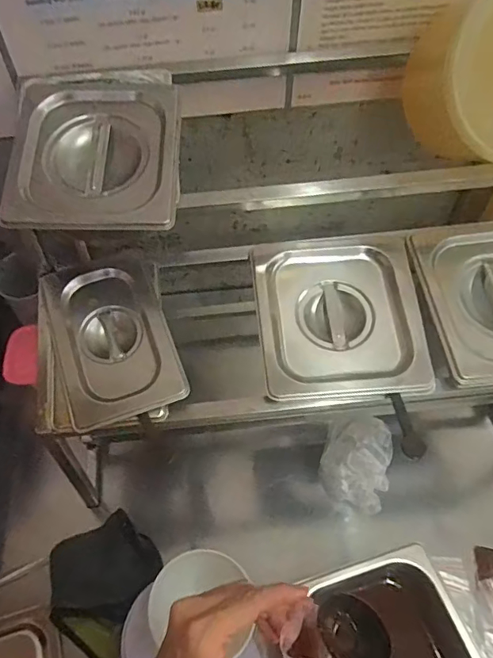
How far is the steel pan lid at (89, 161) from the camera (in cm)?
48.9
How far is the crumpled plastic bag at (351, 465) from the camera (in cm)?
63.6
